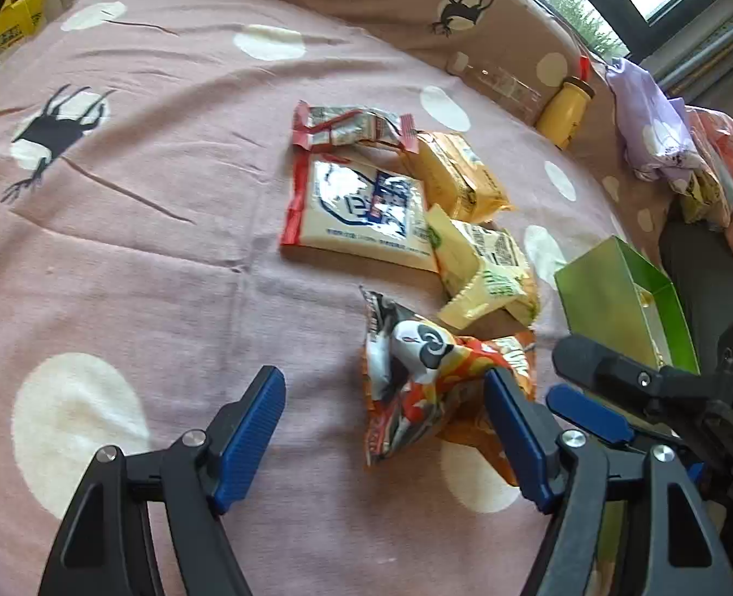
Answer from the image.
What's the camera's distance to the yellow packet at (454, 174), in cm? I'd estimate 21.6 centimeters.
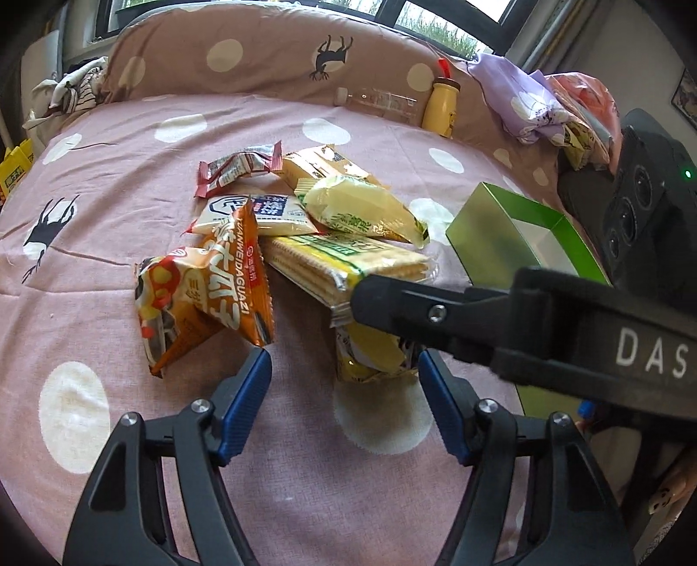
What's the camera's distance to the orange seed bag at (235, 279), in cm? I'd estimate 11.4 centimeters.
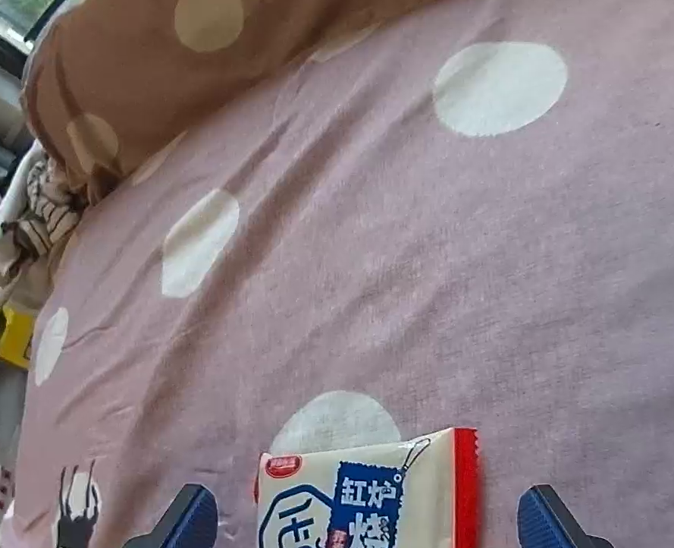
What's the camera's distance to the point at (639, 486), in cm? I'd estimate 10.2 centimeters.
